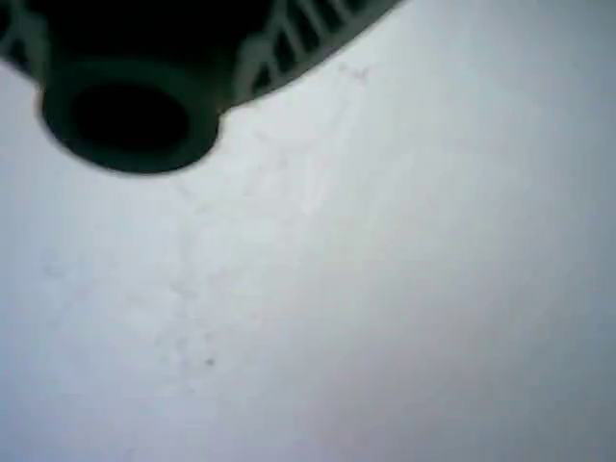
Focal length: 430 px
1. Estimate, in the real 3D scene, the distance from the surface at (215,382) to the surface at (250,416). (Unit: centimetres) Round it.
3 cm
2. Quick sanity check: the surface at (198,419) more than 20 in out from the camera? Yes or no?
no
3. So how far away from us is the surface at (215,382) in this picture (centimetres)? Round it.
26 cm
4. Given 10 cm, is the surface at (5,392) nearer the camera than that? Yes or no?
no
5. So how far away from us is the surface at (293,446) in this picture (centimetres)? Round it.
27 cm
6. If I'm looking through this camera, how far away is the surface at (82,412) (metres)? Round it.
0.24 m
